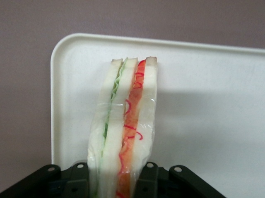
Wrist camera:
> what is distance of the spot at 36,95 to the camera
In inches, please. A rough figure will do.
Close to 8 in.
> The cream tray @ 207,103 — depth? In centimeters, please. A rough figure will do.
Around 20 cm.
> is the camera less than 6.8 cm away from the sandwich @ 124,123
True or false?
False.
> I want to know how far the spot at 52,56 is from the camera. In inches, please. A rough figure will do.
Approximately 7 in.
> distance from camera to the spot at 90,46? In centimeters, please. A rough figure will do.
18 cm, roughly.
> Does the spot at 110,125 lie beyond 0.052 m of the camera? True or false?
True.
